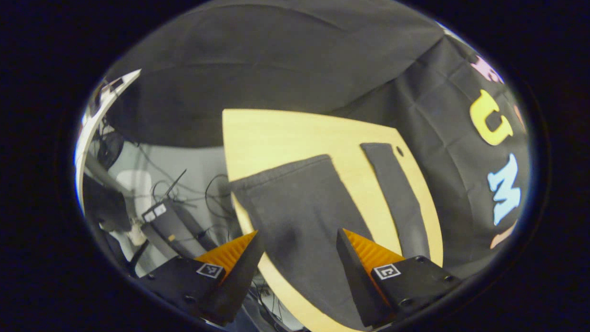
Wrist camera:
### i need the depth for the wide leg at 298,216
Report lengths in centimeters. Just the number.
25.9

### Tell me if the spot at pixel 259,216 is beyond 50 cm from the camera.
no

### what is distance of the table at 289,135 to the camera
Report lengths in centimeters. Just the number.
35.6

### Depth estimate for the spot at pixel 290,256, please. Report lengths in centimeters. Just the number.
21.1

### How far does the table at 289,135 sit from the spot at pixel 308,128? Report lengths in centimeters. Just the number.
7.3

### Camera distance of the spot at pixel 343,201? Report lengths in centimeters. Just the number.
31.8

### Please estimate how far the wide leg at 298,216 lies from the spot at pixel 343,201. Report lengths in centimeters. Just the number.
11.9

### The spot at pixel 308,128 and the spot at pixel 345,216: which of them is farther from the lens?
spot at pixel 308,128

